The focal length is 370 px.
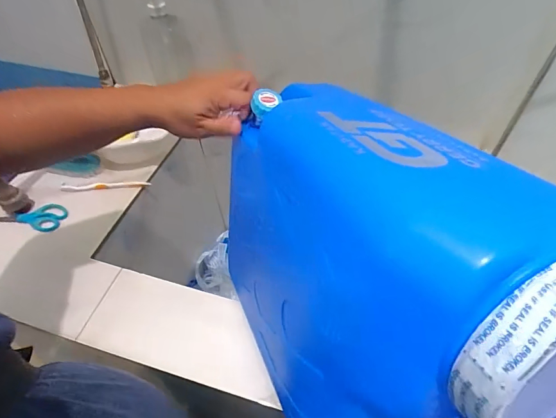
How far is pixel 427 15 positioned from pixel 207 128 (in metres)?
0.459

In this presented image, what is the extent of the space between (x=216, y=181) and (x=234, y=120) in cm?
61.1

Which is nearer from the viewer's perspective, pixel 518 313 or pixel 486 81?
pixel 518 313

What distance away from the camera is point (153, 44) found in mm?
810

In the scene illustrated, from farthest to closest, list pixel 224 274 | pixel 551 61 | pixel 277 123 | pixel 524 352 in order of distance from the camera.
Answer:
pixel 224 274 → pixel 551 61 → pixel 277 123 → pixel 524 352

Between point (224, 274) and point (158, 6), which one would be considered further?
point (224, 274)

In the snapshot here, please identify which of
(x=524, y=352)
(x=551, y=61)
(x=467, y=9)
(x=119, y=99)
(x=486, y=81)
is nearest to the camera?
(x=524, y=352)

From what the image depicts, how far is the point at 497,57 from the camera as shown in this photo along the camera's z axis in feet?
2.442

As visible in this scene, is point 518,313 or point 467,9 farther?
point 467,9

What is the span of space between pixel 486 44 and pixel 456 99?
0.147 meters

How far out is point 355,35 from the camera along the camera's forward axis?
0.669m

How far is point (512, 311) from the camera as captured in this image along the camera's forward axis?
0.553 feet

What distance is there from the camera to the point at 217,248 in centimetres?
106.3

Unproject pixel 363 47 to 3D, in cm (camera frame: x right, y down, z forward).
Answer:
(16.2, -30.5, 69.2)

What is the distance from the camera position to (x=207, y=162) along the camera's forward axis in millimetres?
987

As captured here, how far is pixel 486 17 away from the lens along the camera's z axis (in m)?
0.658

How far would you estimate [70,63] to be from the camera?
0.942 m

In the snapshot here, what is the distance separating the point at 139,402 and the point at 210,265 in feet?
2.224

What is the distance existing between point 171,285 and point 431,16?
645mm

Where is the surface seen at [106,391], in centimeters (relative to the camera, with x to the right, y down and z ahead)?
(-16.6, 17.6, 35.3)

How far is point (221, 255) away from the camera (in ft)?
3.473

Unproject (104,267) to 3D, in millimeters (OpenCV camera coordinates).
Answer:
(-298, 100, 629)

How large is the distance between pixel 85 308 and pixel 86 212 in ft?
0.692
